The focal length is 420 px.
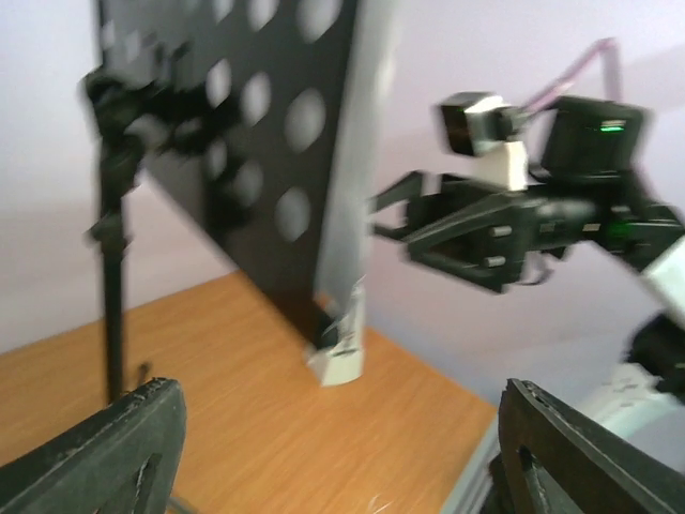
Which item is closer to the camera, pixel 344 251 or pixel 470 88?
pixel 344 251

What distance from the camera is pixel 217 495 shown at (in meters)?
0.586

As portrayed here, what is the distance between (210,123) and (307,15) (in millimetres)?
101

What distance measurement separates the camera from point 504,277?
28.0cm

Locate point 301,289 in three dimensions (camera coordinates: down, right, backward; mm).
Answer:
(16, -17, -190)

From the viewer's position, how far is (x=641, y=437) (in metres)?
0.769

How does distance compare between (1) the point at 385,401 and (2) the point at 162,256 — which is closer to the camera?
(1) the point at 385,401

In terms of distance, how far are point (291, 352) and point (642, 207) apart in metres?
0.685

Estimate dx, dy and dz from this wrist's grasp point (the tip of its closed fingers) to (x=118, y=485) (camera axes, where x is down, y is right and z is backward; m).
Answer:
(0.008, -0.040, 0.021)

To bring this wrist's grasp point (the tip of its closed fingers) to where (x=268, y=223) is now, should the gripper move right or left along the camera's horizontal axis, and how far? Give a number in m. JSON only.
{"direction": "left", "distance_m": 0.035}

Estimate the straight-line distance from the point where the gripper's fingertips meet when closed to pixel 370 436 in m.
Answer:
0.702

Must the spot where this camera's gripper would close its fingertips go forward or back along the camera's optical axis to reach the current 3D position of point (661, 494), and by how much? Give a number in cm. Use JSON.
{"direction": "back", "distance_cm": 4.2}

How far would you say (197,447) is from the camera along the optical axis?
0.642m

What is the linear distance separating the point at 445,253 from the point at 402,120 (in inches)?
25.80

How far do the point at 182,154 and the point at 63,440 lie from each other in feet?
0.782

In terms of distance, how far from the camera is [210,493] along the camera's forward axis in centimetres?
58.7

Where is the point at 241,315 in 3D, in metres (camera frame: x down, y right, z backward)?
(0.138, -0.219, -0.941)

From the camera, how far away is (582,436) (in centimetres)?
6.8

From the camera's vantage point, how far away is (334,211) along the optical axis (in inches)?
6.55

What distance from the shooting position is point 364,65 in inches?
5.60

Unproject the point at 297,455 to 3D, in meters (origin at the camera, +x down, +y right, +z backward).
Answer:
(0.324, -0.068, -0.670)

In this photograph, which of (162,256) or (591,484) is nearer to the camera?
(591,484)

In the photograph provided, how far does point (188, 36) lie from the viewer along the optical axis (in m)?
0.242

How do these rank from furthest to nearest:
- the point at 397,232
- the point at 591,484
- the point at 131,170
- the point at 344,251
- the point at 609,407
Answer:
1. the point at 609,407
2. the point at 397,232
3. the point at 131,170
4. the point at 344,251
5. the point at 591,484

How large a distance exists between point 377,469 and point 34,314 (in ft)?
2.120

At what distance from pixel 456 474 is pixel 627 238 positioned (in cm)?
53.8

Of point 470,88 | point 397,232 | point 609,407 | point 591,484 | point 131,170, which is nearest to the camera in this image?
point 591,484
